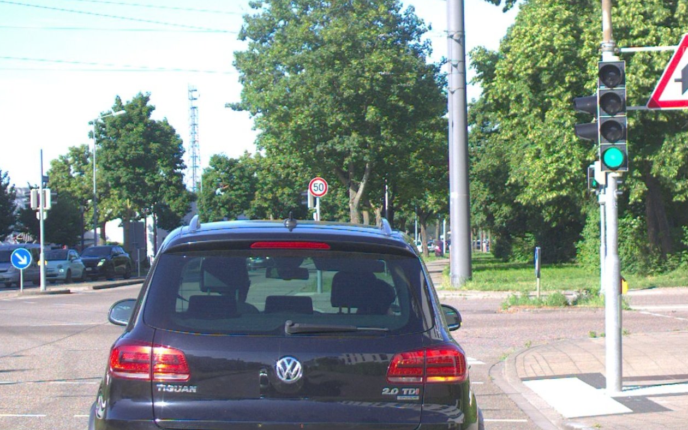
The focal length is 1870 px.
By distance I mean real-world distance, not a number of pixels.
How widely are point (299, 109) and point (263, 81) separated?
3.56m

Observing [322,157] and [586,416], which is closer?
[586,416]

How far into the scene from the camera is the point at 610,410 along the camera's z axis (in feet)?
55.9

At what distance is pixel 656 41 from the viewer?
4766cm

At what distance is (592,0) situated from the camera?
52.6 m

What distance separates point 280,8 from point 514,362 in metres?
45.7

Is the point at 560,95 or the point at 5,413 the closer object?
the point at 5,413

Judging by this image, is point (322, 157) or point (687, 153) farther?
point (322, 157)

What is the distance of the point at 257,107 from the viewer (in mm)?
69294

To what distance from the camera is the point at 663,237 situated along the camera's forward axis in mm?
55129

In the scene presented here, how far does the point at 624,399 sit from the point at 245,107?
5186 centimetres

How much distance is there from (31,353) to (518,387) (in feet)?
26.2

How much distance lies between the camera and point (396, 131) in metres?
66.9

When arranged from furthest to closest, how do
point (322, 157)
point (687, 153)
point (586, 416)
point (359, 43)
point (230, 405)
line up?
point (322, 157) → point (359, 43) → point (687, 153) → point (586, 416) → point (230, 405)

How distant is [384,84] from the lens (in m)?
65.5

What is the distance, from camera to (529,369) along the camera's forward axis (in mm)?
21543

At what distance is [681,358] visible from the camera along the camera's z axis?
2175 cm

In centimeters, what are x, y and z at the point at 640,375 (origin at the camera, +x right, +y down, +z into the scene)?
(327, 176, 2056)

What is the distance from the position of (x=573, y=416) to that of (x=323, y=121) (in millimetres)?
49751

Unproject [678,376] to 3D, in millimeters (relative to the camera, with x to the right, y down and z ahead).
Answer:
(3690, 1771, 20526)

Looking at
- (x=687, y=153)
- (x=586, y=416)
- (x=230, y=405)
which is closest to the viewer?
(x=230, y=405)

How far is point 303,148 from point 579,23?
2185 cm

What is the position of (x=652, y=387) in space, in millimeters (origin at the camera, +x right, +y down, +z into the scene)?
(3143, 1747, 18964)
